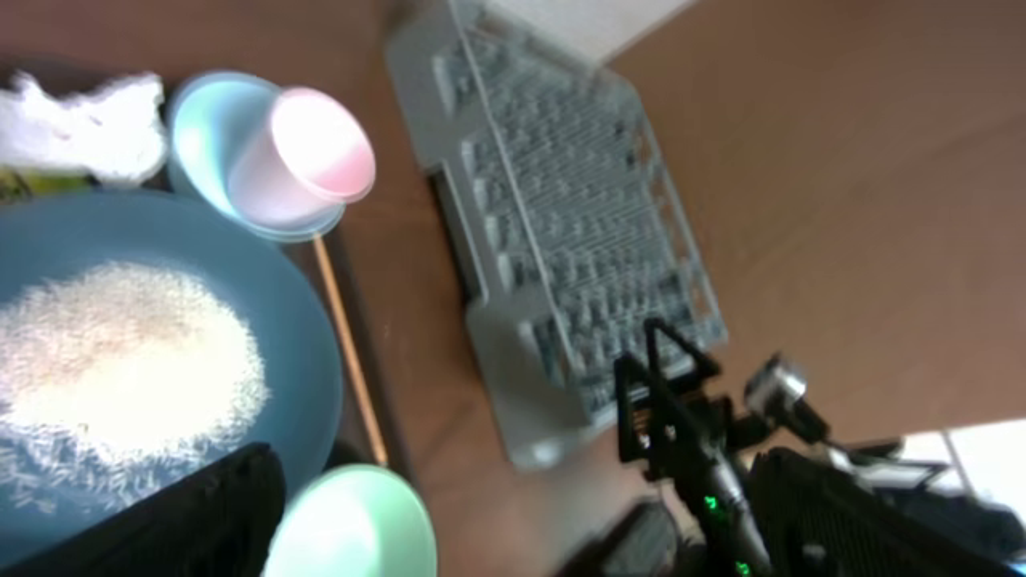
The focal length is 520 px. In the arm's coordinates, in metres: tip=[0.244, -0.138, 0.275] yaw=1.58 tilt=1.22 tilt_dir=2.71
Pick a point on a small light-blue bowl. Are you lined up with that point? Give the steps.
Small light-blue bowl: pixel (218, 109)
Where the gripper would land if lowered vertically: (73, 555)
Error right in the image ≈ -0.029 m (as if seen from straight overhead; perspective puts the point's pixel right of the landing spot)
Error up in the image ≈ 0.273 m
Image right, in the arm's axes = (cos(yaw), sin(yaw)) = (cos(1.58), sin(1.58)) = (-0.009, 1.000)
Image up, in the arm's axes = (-sin(yaw), cos(yaw)) = (-1.000, -0.009)
Move = error right · image right + error up · image up = -0.029 · (-0.009, 1.000) + 0.273 · (-1.000, -0.009) = (-0.273, -0.031) m
Target = tip + move = (0.244, -0.138) + (-0.273, -0.031) = (-0.029, -0.169) m
Distance to move = √((-0.273)² + (-0.031)²) = 0.275 m
Lined up (within 0.02 m)? 0.275 ≥ 0.02, so no
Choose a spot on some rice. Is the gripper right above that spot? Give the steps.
Rice: pixel (133, 390)
Where the gripper would land if lowered vertically: (73, 555)
Error right in the image ≈ -0.004 m
Error up in the image ≈ 0.083 m
Image right, in the arm's axes = (cos(yaw), sin(yaw)) = (cos(1.58), sin(1.58)) = (-0.009, 1.000)
Image up, in the arm's axes = (-sin(yaw), cos(yaw)) = (-1.000, -0.009)
Move = error right · image right + error up · image up = -0.004 · (-0.009, 1.000) + 0.083 · (-1.000, -0.009) = (-0.083, -0.005) m
Target = tip + move = (0.244, -0.138) + (-0.083, -0.005) = (0.161, -0.143) m
Distance to move = √((-0.083)² + (-0.005)²) = 0.083 m
Lined up (within 0.02 m)? 0.083 ≥ 0.02, so no
